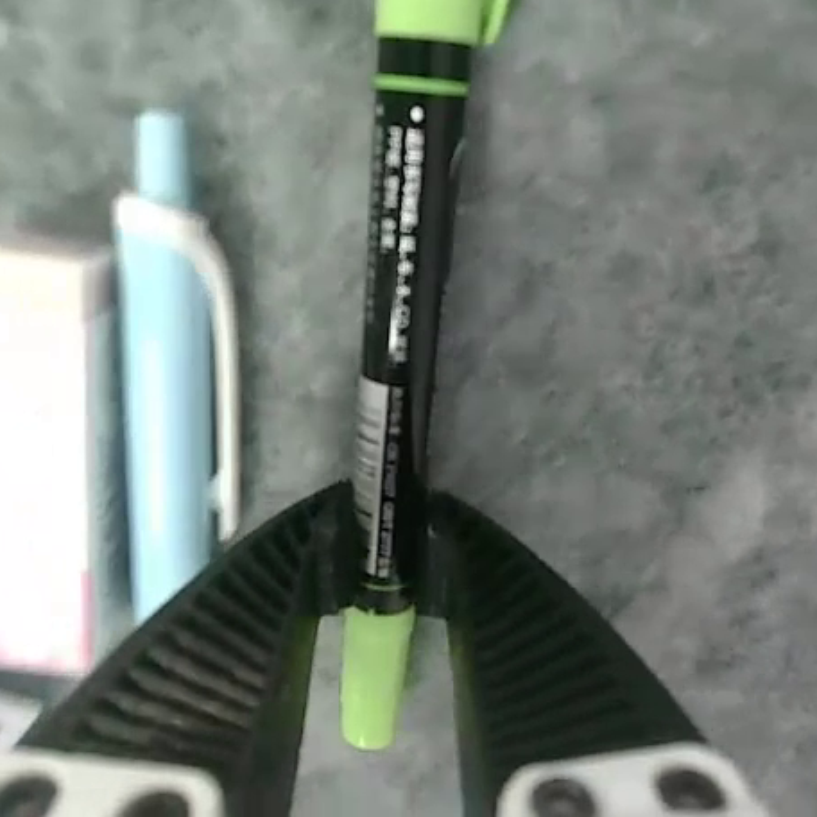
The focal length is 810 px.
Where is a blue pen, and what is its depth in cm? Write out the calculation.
Location: (171, 369)
Edges: (122, 367), (236, 361)
Size in pixels = √((236 − 122)² + (367 − 361)²) = 114 px
Actual size ≈ 1.4 cm
Depth = focal length × actual size ÷ size in pixels = 810 × 1.4 ÷ 114 = 9.9 cm
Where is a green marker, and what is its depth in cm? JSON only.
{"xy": [416, 280], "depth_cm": 9.8}
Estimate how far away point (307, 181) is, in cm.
10.4
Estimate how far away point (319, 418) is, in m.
0.115
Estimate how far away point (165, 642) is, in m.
0.092
